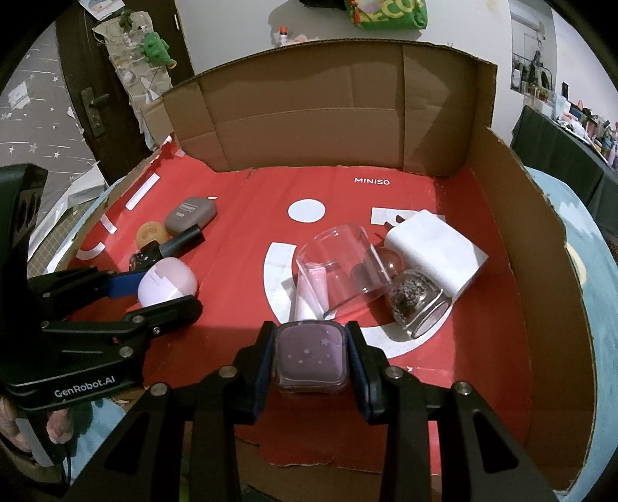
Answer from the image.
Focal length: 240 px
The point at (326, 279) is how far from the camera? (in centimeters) 12.9 cm
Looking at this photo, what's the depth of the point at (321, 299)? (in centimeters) 12.5 cm
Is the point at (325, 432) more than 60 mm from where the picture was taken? Yes
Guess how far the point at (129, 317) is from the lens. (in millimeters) 97 mm
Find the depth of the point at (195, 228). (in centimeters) 18.7 cm
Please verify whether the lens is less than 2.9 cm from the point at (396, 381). No
